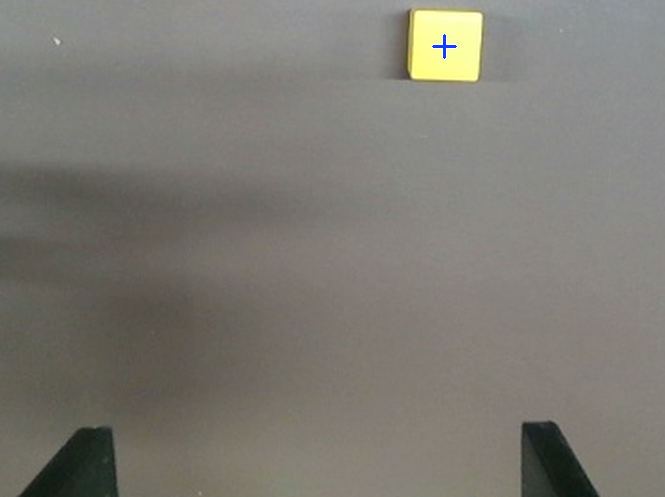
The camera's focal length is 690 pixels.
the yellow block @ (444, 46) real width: 0.057 metres
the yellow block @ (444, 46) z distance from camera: 0.522 metres
